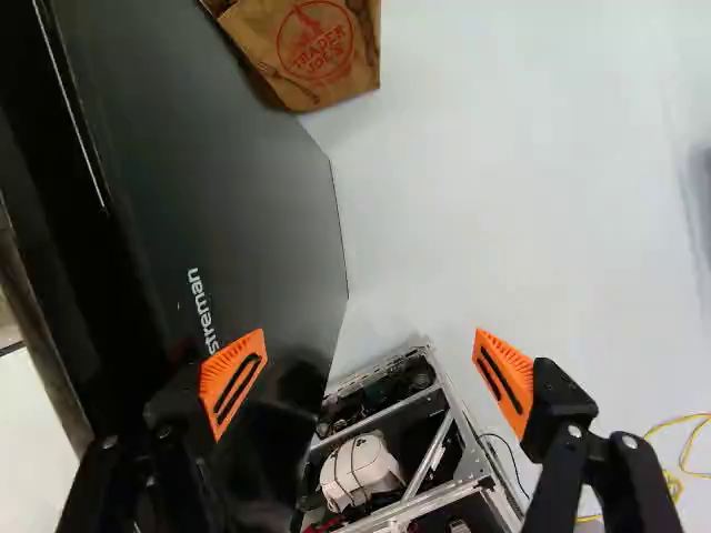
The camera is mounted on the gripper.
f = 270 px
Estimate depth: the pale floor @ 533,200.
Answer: 0.867m.
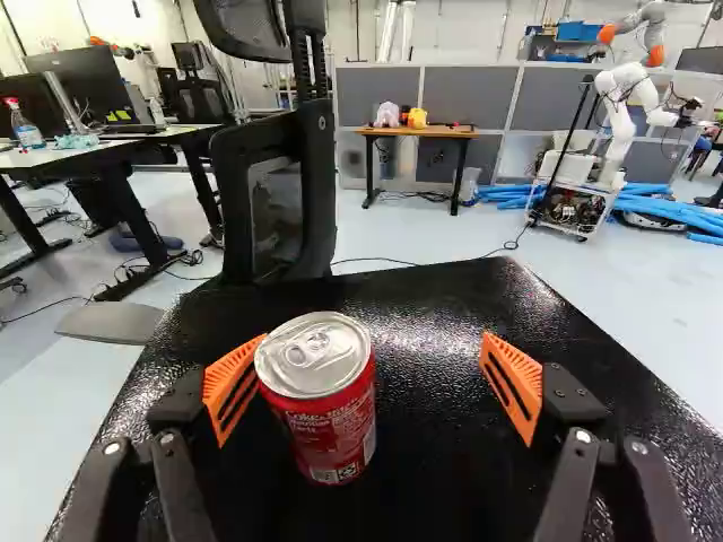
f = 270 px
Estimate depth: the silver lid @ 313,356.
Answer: 0.129m.
